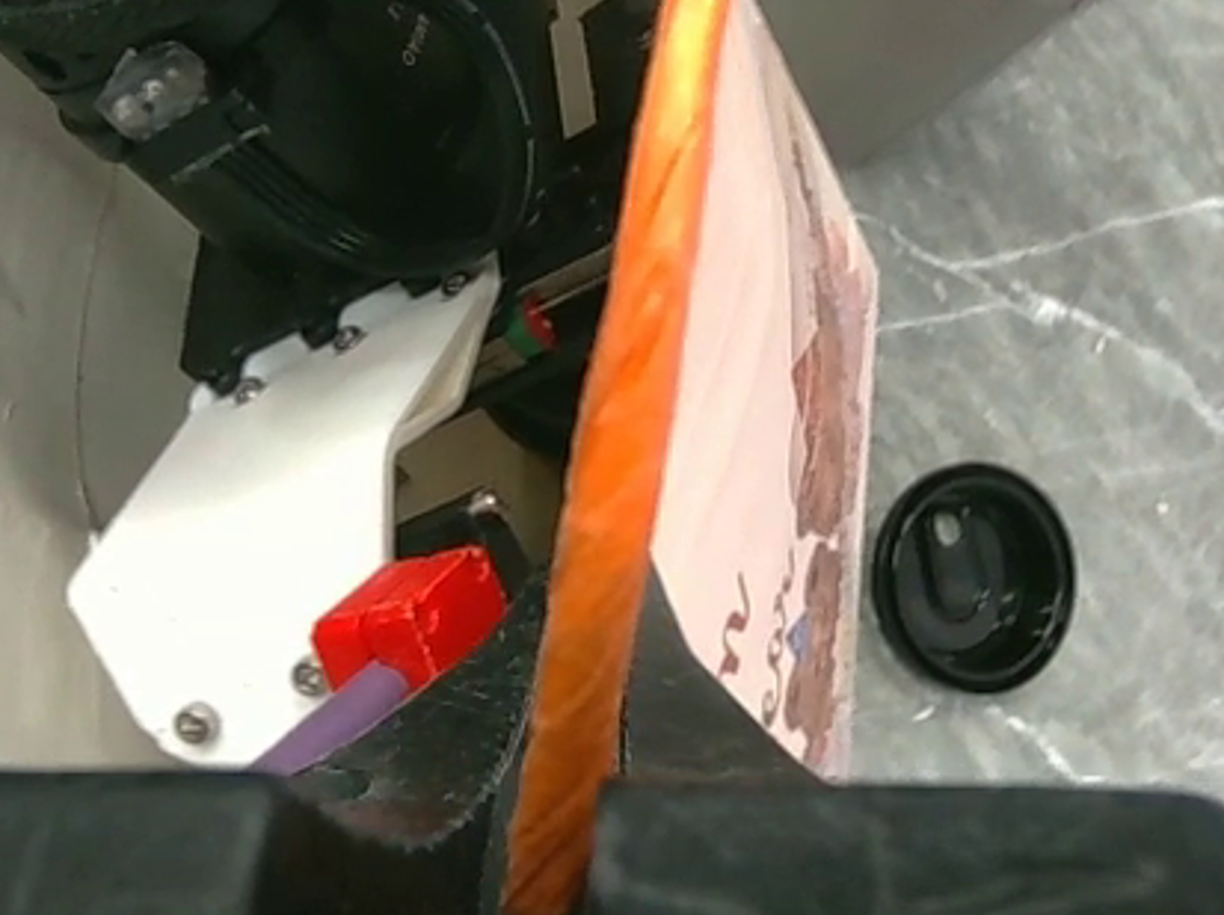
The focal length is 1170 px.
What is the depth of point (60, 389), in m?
0.22
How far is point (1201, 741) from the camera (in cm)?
50.1
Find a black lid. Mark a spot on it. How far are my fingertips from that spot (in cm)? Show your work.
Where the fingertips would meet: pixel (599, 571), depth ≈ 14.9 cm
Black lid: pixel (970, 567), depth ≈ 47.1 cm
Forward = object depth − fingertip depth = 47.1 − 14.9 = 32.2 cm
Right of the fingertips ≈ 13.8 cm
Down from the fingertips ≈ 3.9 cm
Straight-line distance = √(forward² + right² + down²) = √(32.2² + 13.8² + 3.9²) = 35.2 cm
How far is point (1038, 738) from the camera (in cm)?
47.4
